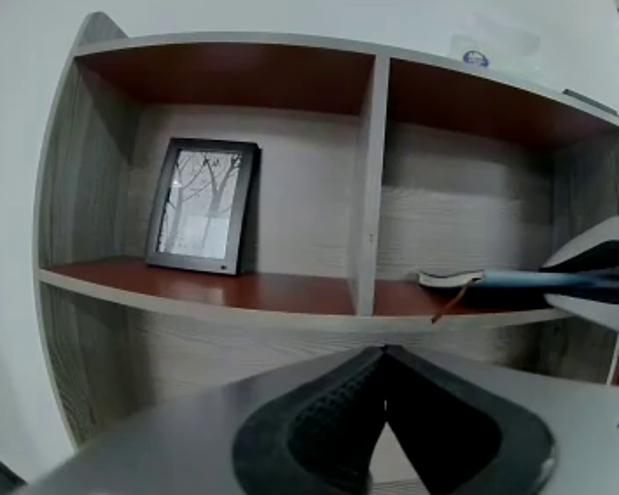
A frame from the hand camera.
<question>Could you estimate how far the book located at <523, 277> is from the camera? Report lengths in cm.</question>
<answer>16.3 cm</answer>
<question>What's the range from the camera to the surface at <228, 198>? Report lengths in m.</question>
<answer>0.297 m</answer>
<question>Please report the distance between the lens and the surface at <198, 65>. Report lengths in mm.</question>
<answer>217 mm</answer>
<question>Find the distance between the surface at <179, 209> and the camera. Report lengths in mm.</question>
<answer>300 mm</answer>
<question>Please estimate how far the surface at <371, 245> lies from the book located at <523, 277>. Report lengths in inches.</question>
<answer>4.9 in</answer>
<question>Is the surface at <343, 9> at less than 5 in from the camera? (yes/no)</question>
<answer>no</answer>
